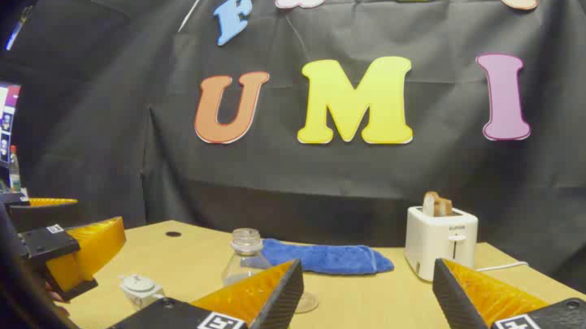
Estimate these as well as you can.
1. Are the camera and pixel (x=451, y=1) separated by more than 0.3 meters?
yep
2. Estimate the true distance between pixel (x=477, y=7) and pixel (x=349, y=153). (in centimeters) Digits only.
78
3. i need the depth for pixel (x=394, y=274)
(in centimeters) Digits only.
52
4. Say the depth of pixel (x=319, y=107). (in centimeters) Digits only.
82
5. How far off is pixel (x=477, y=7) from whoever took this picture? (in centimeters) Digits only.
60
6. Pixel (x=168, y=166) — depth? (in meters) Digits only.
1.10
